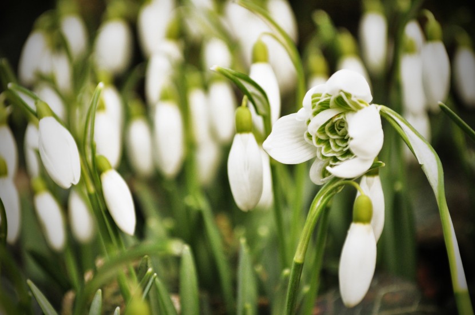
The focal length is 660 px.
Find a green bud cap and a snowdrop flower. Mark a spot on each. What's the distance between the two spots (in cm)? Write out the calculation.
Green bud cap: at (362, 210), depth ≈ 16.3 cm
Snowdrop flower: at (331, 130), depth ≈ 16.8 cm
Gap across the image ≈ 2.1 cm
Depth gap = 16.8 - 16.3 = 0.5 cm
Distance = sqrt(gap across the image^2 + depth gap^2) = sqrt(2.1^2 + 0.5^2) = 2.2 cm
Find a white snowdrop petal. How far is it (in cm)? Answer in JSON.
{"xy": [357, 263], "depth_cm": 16.3}
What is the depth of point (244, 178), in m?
0.187
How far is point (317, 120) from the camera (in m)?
0.166
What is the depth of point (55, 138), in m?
0.180
